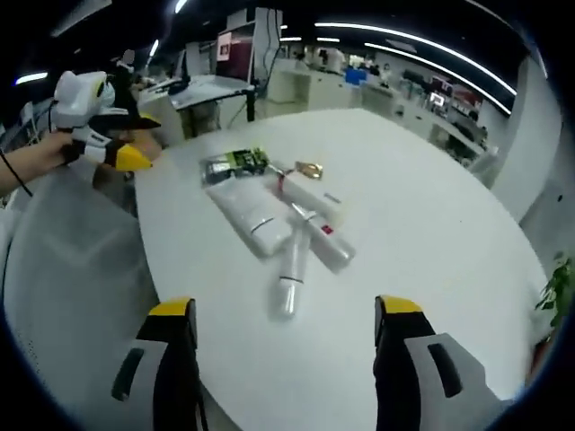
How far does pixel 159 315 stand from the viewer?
0.248ft

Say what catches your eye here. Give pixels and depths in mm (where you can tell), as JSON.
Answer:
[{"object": "largest tube", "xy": [247, 210], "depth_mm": 287}, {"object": "red band", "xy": [327, 229]}, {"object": "green-and-black sachet", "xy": [235, 163], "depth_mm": 413}, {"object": "small gold packet", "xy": [309, 169], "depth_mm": 415}, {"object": "small tube", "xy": [287, 275], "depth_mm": 214}]

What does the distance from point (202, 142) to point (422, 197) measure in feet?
2.058

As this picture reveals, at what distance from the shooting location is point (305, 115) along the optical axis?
28.08 inches

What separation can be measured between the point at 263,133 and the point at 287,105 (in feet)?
10.300

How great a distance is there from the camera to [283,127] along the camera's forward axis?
0.587 m

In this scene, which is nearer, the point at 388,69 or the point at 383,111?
the point at 383,111

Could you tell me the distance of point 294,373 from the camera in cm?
15.7

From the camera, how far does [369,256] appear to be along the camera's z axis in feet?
0.886

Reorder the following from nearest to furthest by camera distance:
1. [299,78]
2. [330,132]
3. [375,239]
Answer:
[375,239] < [330,132] < [299,78]

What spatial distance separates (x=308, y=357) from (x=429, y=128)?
237.0 cm

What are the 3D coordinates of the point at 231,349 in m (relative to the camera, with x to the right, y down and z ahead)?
(-0.059, 0.151, 0.172)

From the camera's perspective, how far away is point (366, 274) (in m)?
0.249

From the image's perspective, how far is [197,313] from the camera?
7.78 inches

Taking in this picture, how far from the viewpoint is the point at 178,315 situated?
0.079 metres

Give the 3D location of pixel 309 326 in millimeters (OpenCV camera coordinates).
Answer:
(31, 131, 199)

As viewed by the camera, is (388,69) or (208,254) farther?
(388,69)

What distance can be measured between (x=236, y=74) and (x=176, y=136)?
134.4cm
